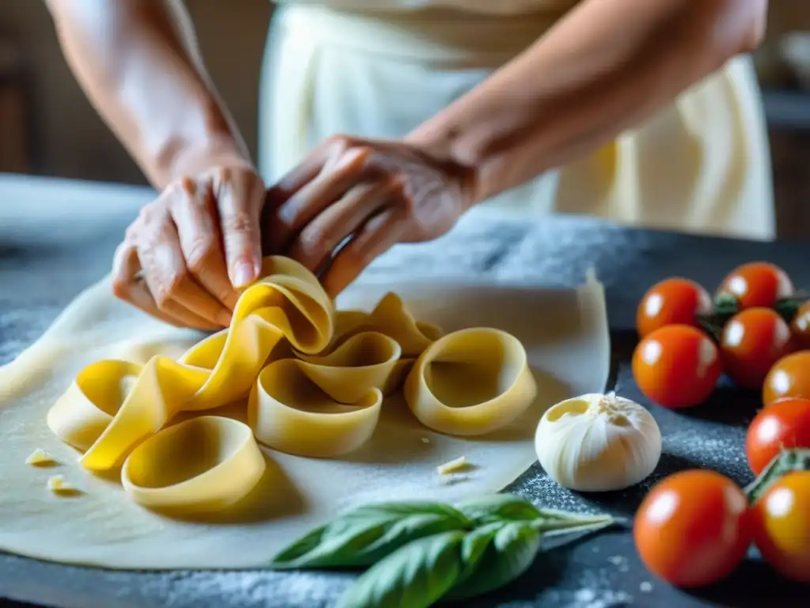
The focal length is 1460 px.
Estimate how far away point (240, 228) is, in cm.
69.9
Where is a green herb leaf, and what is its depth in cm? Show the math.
Pixel: (369, 534)
Opposite edges: (273, 560), (461, 513)
Size in the image = √((461 - 273)² + (560 - 513)²) = 194 px
Actual size ≈ 7.2 cm
Depth = focal length · actual size / size in the image = 1460 · 7.2 / 194 = 54.2 cm
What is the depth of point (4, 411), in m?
0.659
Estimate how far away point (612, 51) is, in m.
0.781
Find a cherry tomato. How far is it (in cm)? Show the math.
Pixel: (693, 528)
Opposite edges: (649, 568), (738, 487)
Size in the image = √((738 - 649)² + (568 - 487)²) = 120 px
Actual size ≈ 4.4 cm
Depth = focal length · actual size / size in the image = 1460 · 4.4 / 120 = 53.5 cm
